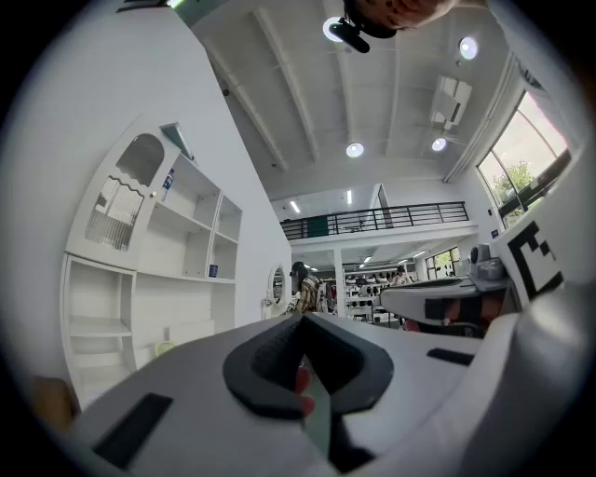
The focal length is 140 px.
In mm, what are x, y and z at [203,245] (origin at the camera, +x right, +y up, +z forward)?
(-609, -39, 791)

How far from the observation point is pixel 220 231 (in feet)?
3.801

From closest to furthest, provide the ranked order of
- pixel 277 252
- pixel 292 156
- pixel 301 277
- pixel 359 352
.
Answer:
pixel 359 352 < pixel 301 277 < pixel 277 252 < pixel 292 156

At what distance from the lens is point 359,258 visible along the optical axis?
18.301 feet

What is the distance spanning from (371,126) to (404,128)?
1.310 meters

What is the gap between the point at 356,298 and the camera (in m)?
4.157

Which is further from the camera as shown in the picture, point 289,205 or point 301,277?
point 289,205

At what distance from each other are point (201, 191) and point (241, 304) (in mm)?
1098

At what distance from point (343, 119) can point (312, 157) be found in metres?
1.814

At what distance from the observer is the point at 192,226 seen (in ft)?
2.432

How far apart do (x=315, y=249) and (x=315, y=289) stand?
2869mm

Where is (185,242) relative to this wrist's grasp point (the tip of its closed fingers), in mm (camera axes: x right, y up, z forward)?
(-803, 30, 717)

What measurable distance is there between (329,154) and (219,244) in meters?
5.287

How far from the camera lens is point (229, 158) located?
134.7cm

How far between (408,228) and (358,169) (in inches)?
117.23

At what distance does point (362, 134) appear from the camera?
3.961 metres

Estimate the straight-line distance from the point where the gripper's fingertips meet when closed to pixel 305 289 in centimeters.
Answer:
167.6

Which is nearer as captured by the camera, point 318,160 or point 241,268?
point 241,268

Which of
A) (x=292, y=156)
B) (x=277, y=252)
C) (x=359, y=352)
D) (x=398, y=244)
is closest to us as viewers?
(x=359, y=352)

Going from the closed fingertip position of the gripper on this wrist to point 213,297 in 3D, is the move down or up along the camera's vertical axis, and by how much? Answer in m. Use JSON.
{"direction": "down", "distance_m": 0.422}

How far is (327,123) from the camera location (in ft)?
12.396

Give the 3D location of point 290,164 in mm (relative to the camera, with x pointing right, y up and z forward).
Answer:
(-384, 3042, 5289)

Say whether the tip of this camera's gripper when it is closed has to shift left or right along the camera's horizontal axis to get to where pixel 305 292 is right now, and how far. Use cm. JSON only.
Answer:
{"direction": "right", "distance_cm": 7.0}

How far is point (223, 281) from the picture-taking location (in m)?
0.871

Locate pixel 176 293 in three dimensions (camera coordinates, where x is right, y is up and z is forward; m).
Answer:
(-0.809, -0.353, 0.717)

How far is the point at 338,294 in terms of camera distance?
370.1 centimetres
